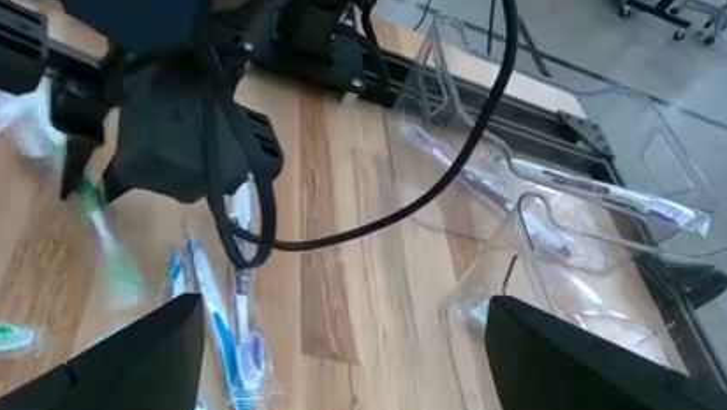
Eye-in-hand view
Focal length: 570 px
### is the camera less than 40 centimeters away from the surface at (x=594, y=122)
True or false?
false

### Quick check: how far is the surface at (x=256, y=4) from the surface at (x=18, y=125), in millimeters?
204 millimeters

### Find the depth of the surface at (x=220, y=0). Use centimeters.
20.6 centimeters

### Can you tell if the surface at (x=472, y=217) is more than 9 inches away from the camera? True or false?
true

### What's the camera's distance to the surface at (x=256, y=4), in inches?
10.3 inches

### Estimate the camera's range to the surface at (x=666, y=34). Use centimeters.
479.2 centimeters

